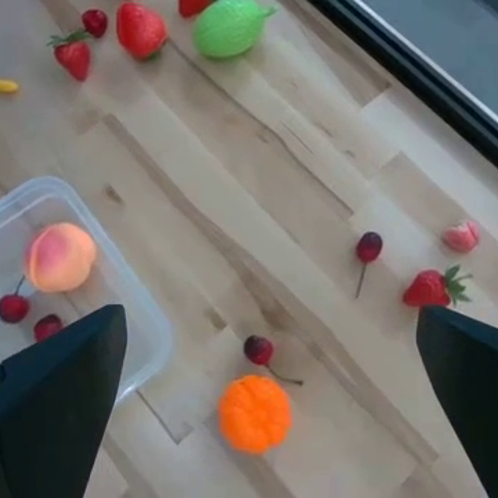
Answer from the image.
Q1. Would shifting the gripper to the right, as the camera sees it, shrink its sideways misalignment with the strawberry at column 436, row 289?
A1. yes

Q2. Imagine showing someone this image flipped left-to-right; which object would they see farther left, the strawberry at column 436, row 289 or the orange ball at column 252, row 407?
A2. the strawberry

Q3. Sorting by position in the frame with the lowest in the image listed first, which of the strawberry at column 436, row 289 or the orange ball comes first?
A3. the orange ball

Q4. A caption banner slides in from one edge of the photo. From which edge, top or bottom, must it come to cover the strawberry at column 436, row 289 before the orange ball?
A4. top

